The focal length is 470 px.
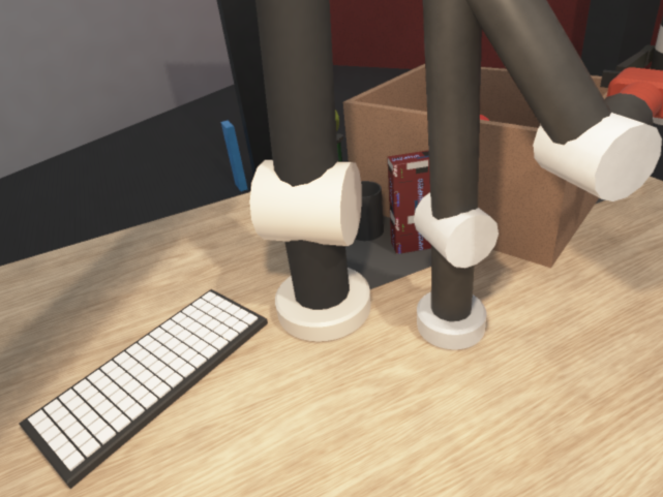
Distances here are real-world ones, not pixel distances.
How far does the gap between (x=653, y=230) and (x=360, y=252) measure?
0.501m

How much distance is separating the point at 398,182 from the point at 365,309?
8.27 inches

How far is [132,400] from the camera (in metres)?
0.597

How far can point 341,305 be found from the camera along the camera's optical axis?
674 millimetres

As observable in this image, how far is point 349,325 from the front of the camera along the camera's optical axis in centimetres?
66.2

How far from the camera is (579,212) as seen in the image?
79.8 cm

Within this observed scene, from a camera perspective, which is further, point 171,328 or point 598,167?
point 171,328

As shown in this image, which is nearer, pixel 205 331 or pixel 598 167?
pixel 598 167

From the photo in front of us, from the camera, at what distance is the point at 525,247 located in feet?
2.488

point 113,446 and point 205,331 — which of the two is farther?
point 205,331

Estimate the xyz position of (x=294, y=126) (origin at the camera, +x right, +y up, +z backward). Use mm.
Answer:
(-43, 141, -537)

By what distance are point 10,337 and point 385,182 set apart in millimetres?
670

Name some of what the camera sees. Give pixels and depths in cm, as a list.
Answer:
- keyboard (138, 384): 61.7 cm

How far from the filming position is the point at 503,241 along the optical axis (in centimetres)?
78.1

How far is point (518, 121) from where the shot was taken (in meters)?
0.952

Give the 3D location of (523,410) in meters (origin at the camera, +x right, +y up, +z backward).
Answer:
(0.220, -0.185, -0.547)

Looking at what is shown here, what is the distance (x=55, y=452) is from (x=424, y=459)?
1.359 feet

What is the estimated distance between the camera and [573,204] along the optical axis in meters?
0.741
